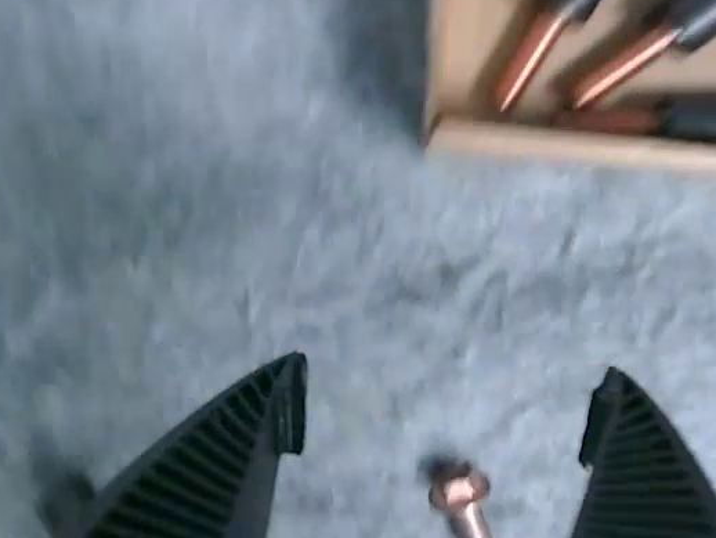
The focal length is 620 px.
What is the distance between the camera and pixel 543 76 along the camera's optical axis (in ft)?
0.615

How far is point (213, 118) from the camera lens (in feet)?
0.662

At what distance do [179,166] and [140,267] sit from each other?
0.119 feet

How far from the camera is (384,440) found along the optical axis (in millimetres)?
205

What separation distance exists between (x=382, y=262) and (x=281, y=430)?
9.1 cm

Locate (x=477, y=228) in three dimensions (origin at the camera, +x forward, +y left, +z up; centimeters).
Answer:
(19.5, -3.7, 1.3)

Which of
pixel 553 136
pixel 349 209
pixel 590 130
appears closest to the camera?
pixel 553 136

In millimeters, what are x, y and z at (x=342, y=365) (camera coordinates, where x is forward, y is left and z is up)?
(204, 5, -32)

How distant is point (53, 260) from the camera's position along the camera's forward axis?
0.212m

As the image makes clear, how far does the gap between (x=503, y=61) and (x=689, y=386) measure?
0.114m

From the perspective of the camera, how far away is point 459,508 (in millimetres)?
196

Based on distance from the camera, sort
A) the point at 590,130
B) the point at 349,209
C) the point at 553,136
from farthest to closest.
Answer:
the point at 349,209
the point at 590,130
the point at 553,136

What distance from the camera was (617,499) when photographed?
0.089 meters

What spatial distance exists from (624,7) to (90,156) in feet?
0.570

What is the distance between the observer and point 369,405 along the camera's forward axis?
204 millimetres

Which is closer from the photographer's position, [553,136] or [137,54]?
[553,136]

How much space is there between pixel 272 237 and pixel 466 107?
7.4 cm

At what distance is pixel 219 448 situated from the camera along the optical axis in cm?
9.9

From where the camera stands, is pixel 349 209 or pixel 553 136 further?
pixel 349 209

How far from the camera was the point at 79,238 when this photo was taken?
211mm

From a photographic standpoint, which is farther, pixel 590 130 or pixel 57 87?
pixel 57 87

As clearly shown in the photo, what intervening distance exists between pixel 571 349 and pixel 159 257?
5.36 inches

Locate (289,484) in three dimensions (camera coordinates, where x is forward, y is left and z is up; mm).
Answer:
(212, 23, -73)
